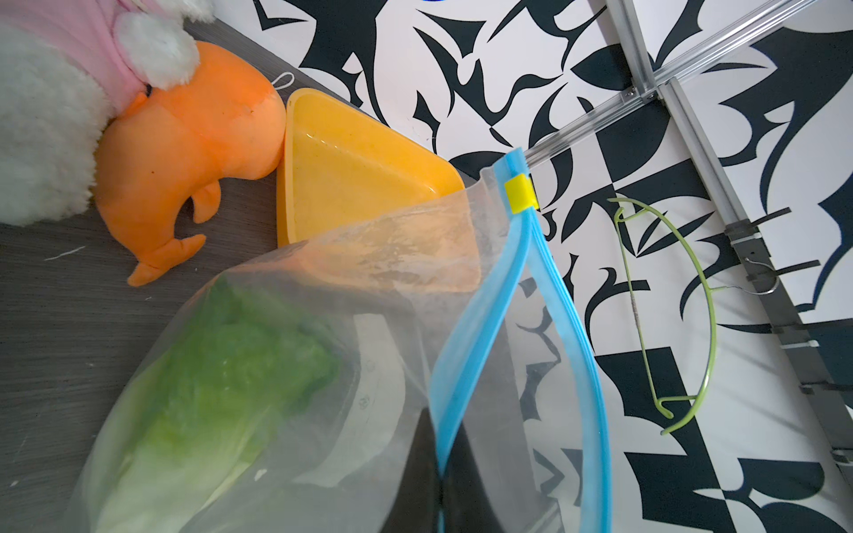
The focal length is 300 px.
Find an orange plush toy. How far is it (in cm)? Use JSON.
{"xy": [197, 134], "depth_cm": 26.3}
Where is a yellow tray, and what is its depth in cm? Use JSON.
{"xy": [353, 173], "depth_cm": 48.4}
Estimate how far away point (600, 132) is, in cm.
68.4
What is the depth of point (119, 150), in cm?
23.5
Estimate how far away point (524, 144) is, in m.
0.746
